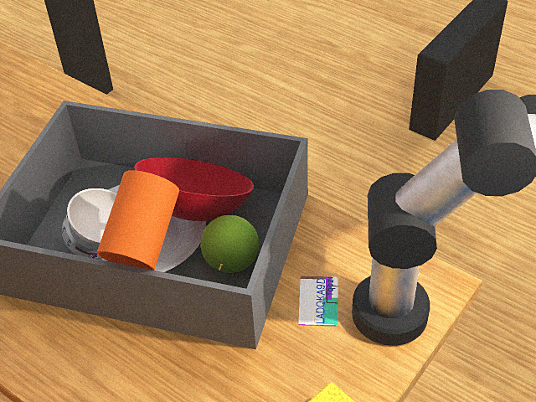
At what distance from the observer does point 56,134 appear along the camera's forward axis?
1.252 metres

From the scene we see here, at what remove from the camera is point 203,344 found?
108.6 centimetres

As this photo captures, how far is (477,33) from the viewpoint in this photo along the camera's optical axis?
2294 mm

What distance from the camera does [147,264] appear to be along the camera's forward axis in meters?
0.997

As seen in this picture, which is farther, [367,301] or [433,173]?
[367,301]

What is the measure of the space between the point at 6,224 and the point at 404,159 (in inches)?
56.33

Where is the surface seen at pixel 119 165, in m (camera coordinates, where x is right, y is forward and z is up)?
(-0.248, 1.335, 0.059)

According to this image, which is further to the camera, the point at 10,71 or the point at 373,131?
the point at 373,131

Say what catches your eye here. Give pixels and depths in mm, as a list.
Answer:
- card (318, 301): 1128 mm

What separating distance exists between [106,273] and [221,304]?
0.515 ft

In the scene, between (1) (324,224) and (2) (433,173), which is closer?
(2) (433,173)

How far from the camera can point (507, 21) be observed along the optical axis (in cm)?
281.0

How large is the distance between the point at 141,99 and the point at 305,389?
171.7cm

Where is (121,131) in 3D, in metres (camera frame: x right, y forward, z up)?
(-0.235, 1.276, 0.110)

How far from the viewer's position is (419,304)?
107.6cm

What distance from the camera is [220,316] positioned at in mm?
1042

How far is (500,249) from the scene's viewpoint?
2.091 meters

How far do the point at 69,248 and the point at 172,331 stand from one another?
200 millimetres
